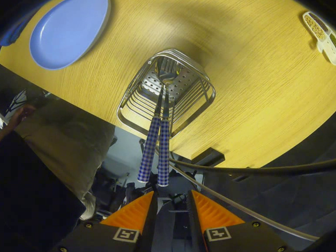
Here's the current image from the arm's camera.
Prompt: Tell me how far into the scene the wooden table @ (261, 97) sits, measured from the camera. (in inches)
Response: 8.6 inches

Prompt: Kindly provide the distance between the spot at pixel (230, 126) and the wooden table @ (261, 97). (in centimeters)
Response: 9.6 centimeters

